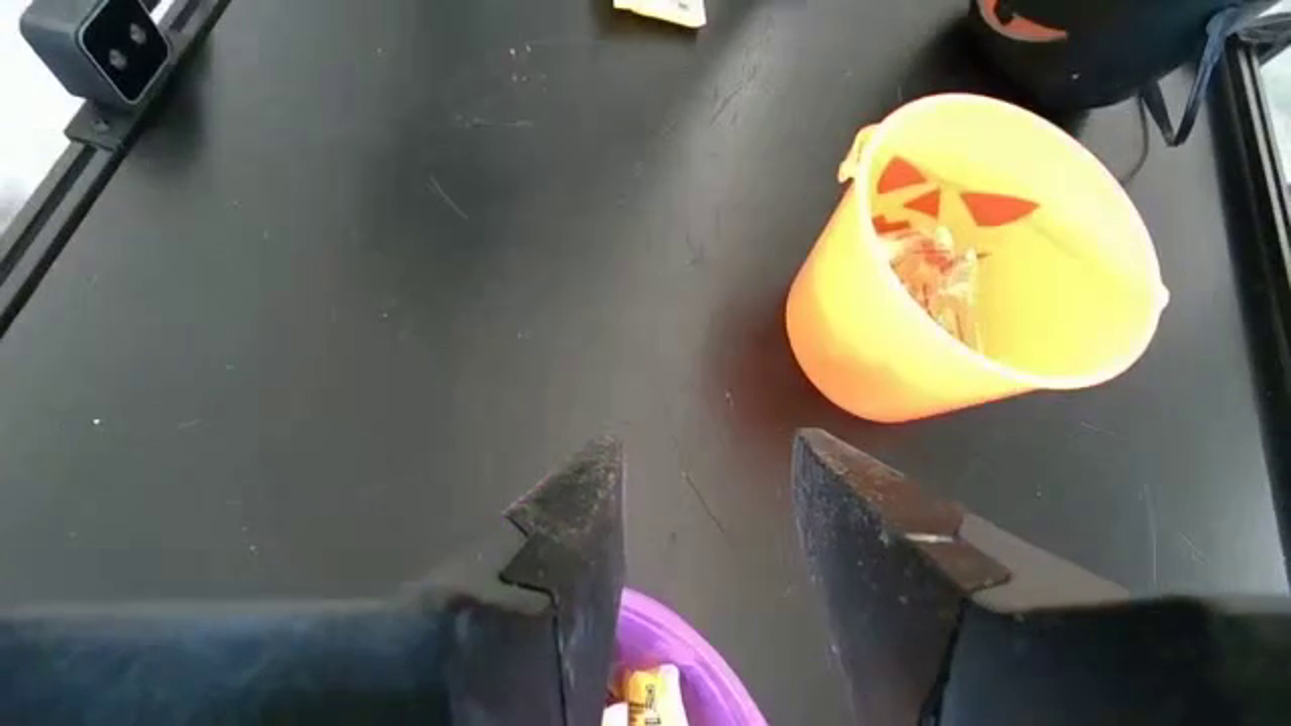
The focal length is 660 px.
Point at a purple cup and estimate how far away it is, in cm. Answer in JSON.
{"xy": [656, 638], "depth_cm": 20.2}
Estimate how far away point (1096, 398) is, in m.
0.403
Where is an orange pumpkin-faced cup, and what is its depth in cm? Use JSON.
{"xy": [965, 168], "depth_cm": 33.5}
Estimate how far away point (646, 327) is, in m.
0.351
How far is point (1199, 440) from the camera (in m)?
0.409
